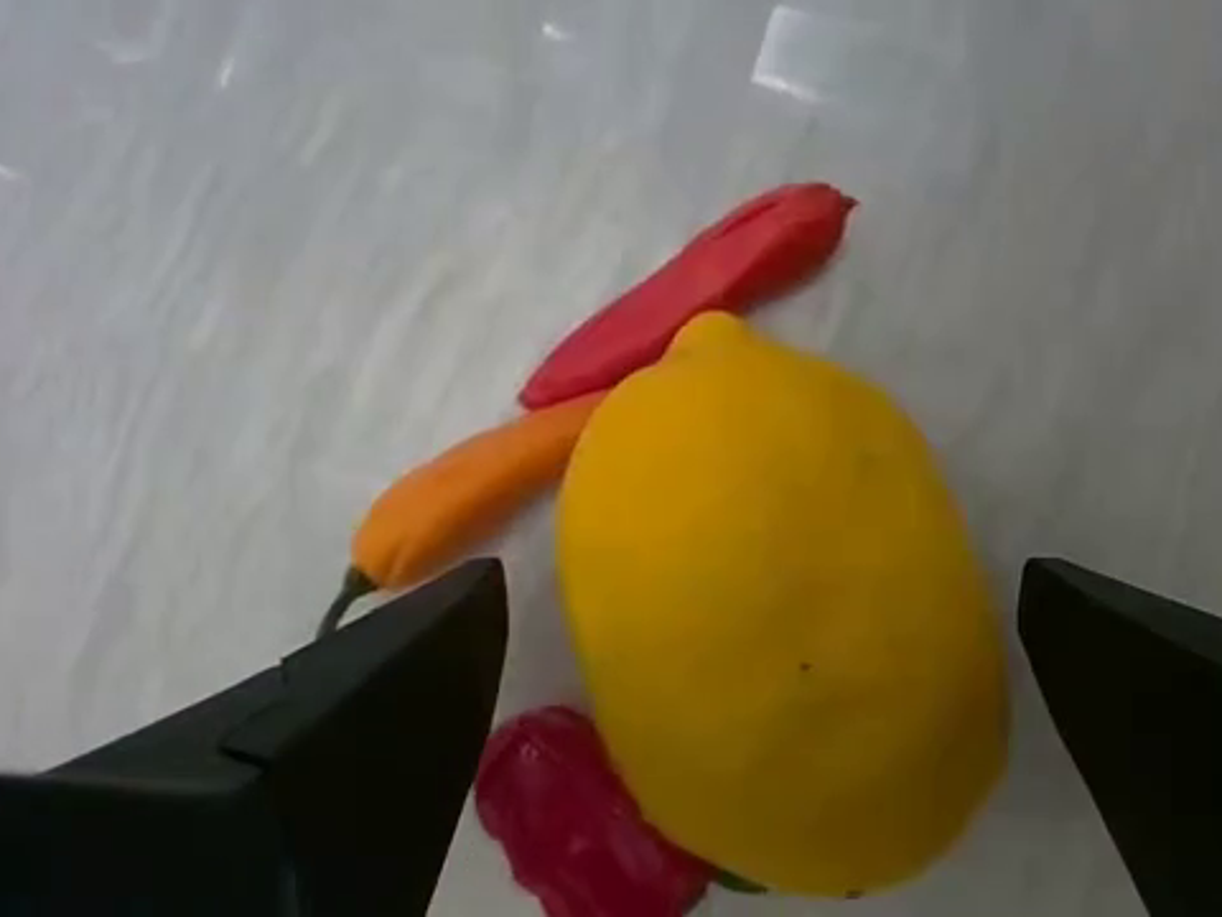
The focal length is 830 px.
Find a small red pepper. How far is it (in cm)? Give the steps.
Pixel: (765, 250)
Opposite edges: (520, 400), (846, 196)
Apparent span = sqrt((846 - 520)^2 + (400 - 196)^2) = 385 px
Real span ≈ 5.6 cm
Distance = focal length * real span / apparent span = 830 * 5.6 / 385 = 12.1 cm
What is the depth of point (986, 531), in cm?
12.1
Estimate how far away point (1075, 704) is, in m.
0.096
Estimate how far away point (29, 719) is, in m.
0.131
